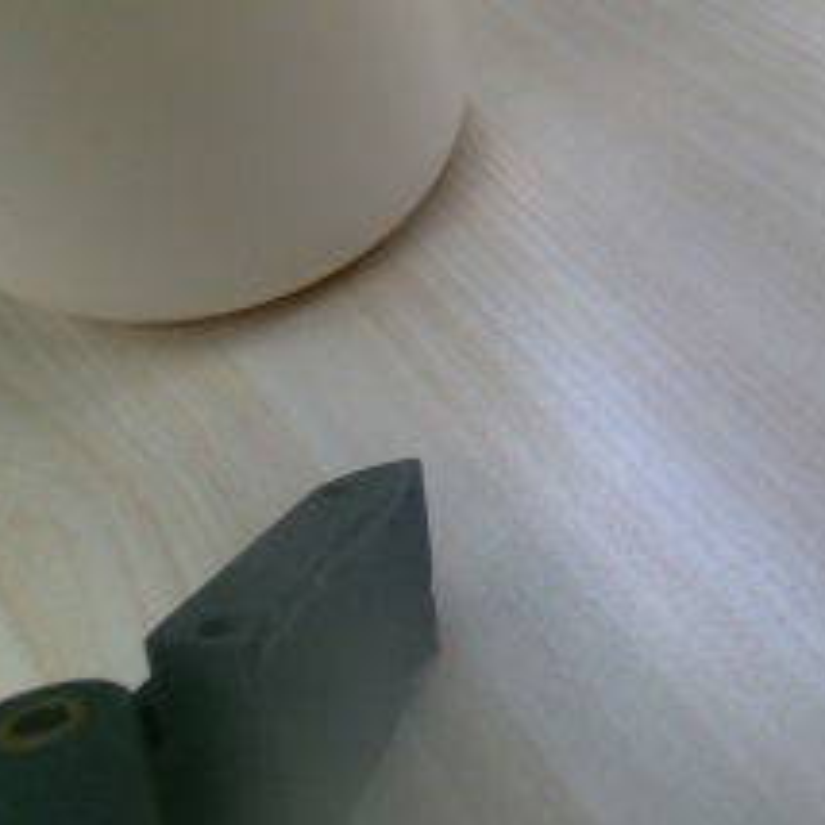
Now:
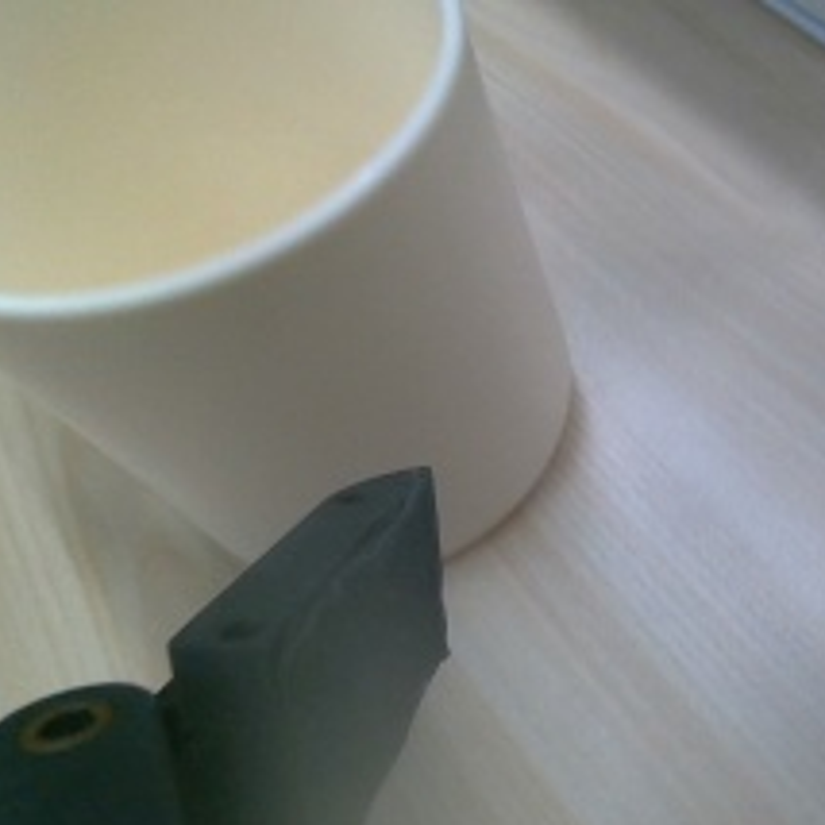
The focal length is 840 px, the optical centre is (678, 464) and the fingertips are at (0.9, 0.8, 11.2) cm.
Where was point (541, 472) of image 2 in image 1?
[416, 205]
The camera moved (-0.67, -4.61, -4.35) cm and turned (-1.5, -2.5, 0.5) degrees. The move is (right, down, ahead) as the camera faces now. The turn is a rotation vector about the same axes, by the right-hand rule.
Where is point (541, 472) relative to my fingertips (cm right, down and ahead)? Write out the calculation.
In image 1: (416, 205)
Lens distortion: small
With the camera's turn undone = (416, 205) rotated by (1.5, 2.5, -0.5) degrees = (451, 186)
Shift in y = 186 - 472 = -286 px
Pixels from centre = 186 - 464 = -278 px
Depth = (focal length × move down - pixels from centre × move ahead) / shift = (840 × (-4.61) - (-278) × (-4.35)) / (-286) = (-3872.4 - 1209.3) / (-286) = -5081.7 / (-286) = 17.8 cm
Right of the camera = (x - centre x) × depth / focal length = (541 - 678) × 17.8 / 840 = -2.9 cm
Down from the camera = (y - centre y) × depth / focal length = (472 - 464) × 17.8 / 840 = 0.2 cm
From the fingertips = (right, down, depth) - fingertips = (-2.9, 0.2, 17.8) - (0.9, 0.8, 11.2) = (-3.8, -0.6, 6.6) cm
Between the fingers? no
